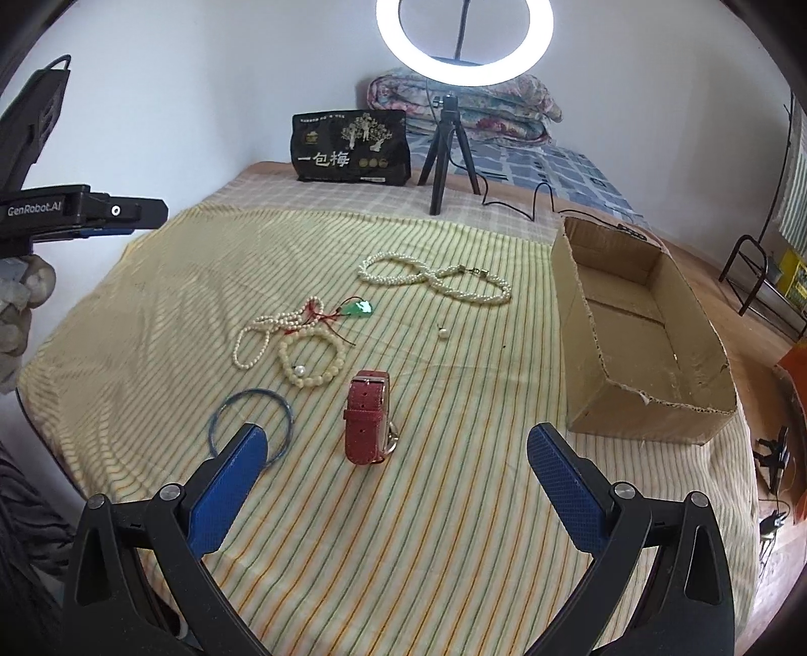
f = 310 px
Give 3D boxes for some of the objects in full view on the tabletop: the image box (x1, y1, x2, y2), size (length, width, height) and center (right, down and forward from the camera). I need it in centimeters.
- red leather watch: [343, 370, 398, 465]; [4.8, 2.7, 5.1]; [-1.8, 6.1, 17.9] cm

